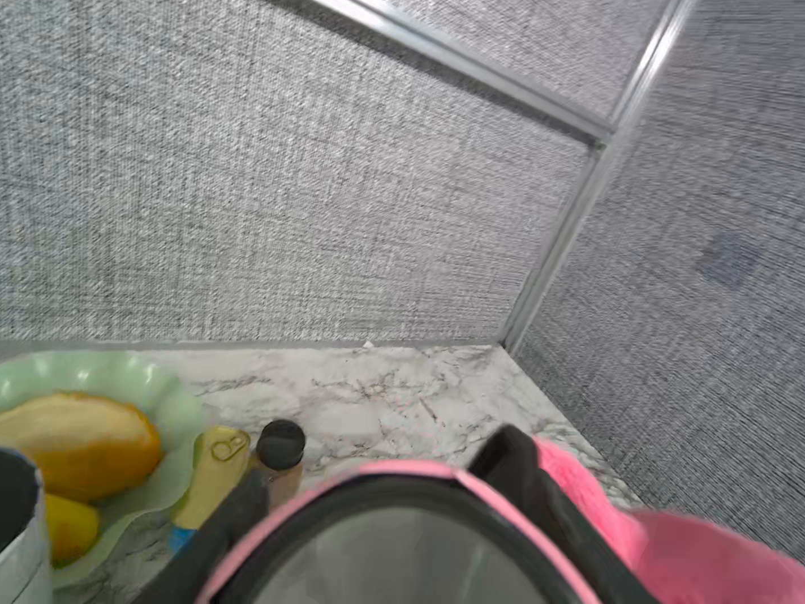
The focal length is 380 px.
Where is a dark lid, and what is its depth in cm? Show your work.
Pixel: (282, 442)
Endpoints: (258, 439), (303, 450)
Apparent span = √((303 − 258)² + (450 − 439)²) = 46 px
True span ≈ 4.1 cm
Distance = focal length × true span / apparent span = 380 × 4.1 / 46 = 33.9 cm
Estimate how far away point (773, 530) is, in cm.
51.2
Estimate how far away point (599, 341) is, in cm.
73.2
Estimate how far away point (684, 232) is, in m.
0.631
